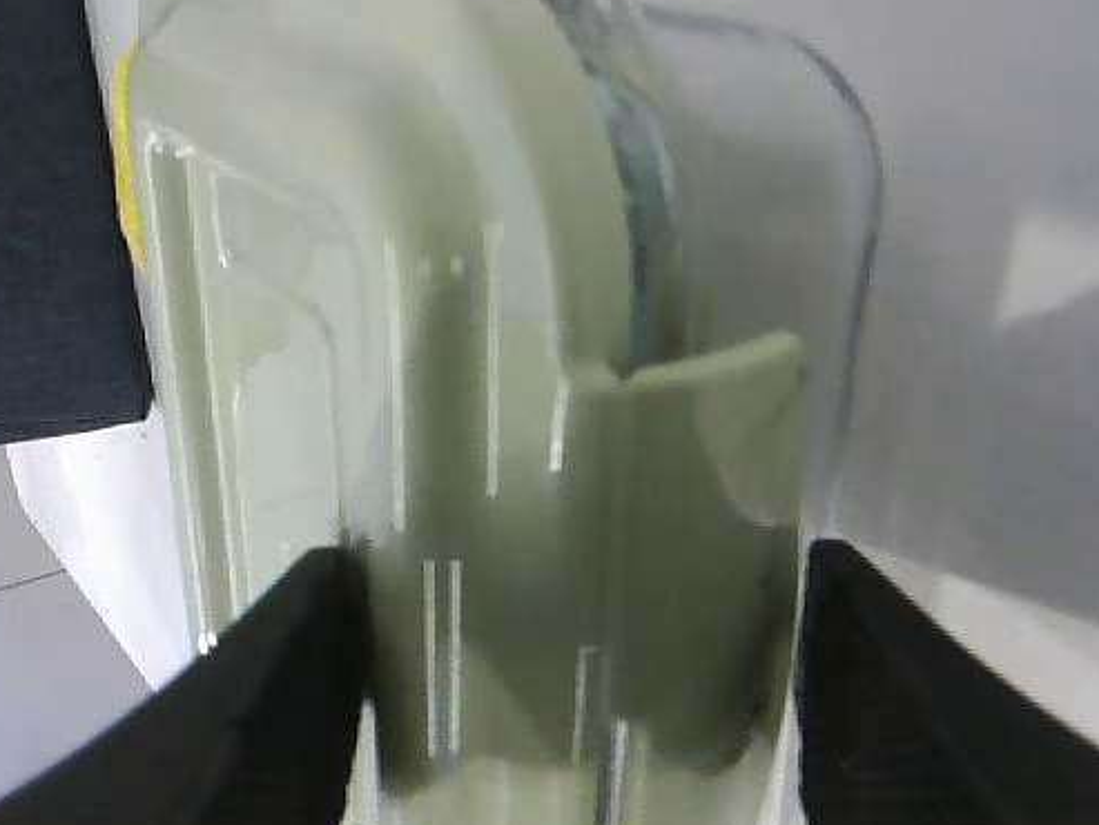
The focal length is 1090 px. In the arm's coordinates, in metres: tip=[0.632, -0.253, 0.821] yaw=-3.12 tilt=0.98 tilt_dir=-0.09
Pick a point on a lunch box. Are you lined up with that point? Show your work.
Lunch box: pixel (489, 340)
Spot straight below the gripper: (569, 617)
Error right in the picture ≈ 0.010 m, ignoring height (the point only appears left of the landing spot because of the viewpoint)
Error up in the picture ≈ 0.038 m
Picture right, in the arm's axes = (cos(yaw), sin(yaw)) = (cos(-3.12), sin(-3.12)) = (-1.000, -0.022)
Picture up, in the arm's axes = (-sin(yaw), cos(yaw)) = (0.022, -1.000)
Move = error right * picture right + error up * picture up = 0.010 * (-1.000, -0.022) + 0.038 * (0.022, -1.000) = (-0.009, -0.038) m
Target = tip + move = (0.632, -0.253) + (-0.009, -0.038) = (0.623, -0.291) m
Length of the move = sqrt((-0.009)^2 + (-0.038)^2) = 0.039 m
Lined up (within 0.02 m)? 0.039 >= 0.02, so no
